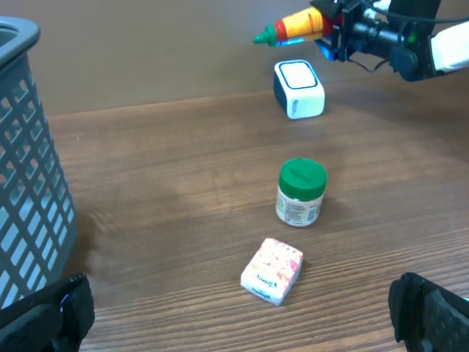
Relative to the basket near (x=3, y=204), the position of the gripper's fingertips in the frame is lower.
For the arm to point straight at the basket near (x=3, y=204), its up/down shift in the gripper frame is 7.2 cm down.
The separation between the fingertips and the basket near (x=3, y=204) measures 28.0 cm.
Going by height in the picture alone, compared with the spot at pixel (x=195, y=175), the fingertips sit lower.
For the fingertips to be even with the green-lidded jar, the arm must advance 32.2 cm.
